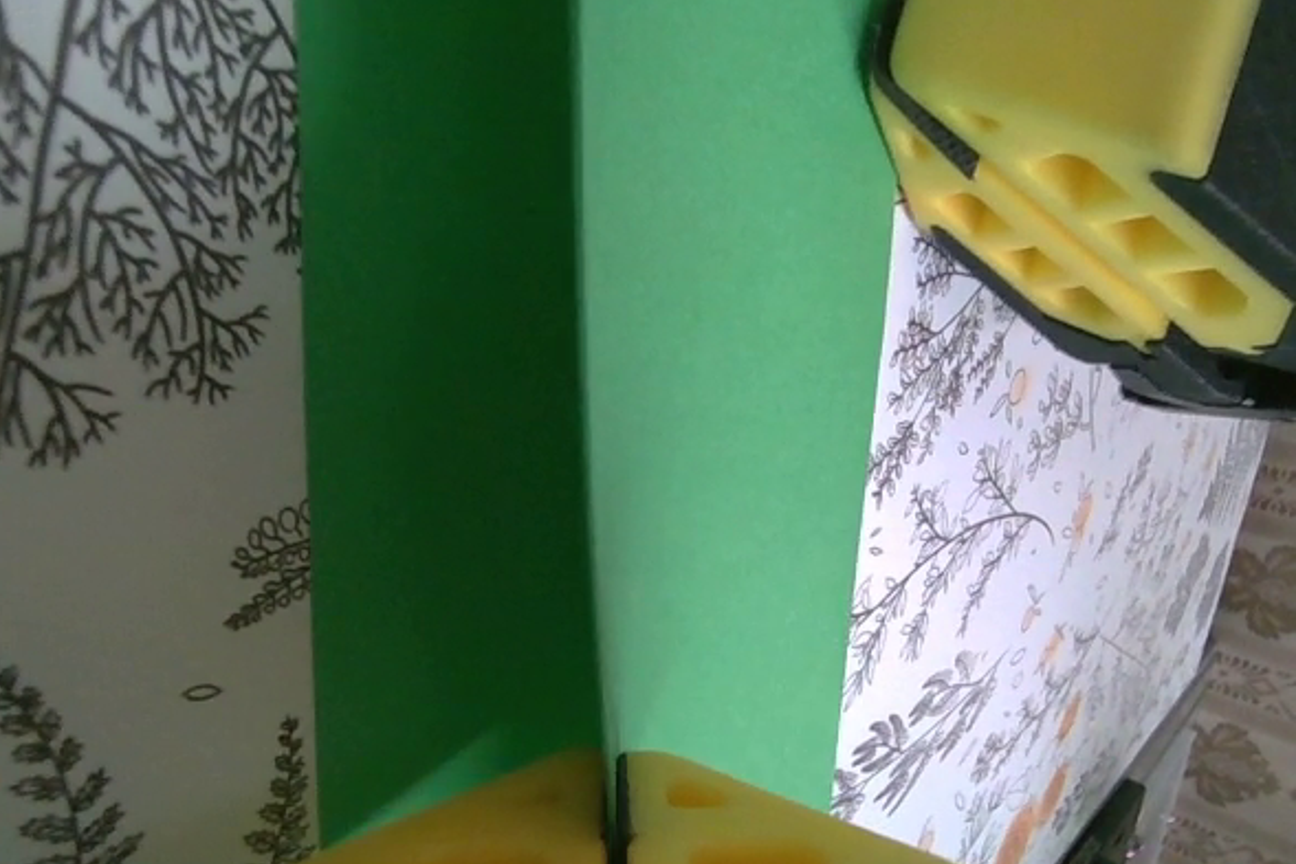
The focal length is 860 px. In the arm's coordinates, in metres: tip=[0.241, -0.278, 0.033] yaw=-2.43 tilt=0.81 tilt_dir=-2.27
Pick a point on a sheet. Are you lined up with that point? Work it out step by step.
Sheet: at (725, 385)
Where the gripper would land if lowered straight down: (531, 736)
Gap right in the image ~ 0.036 m
Gap up in the image ~ 0.037 m
Image right, in the arm's axes = (cos(yaw), sin(yaw)) = (cos(-2.43), sin(-2.43)) = (-0.757, -0.653)
Image up, in the arm's axes = (-sin(yaw), cos(yaw)) = (0.653, -0.757)
Move = gap right * image right + gap up * image up = 0.036 * (-0.757, -0.653) + 0.037 * (0.653, -0.757) = (-0.003, -0.052) m
Target = tip + move = (0.241, -0.278) + (-0.003, -0.052) = (0.238, -0.330) m
Distance to move = sqrt((-0.003)**2 + (-0.052)**2) = 0.052 m
Lined up (within 0.02 m)? 0.052 >= 0.02, so no
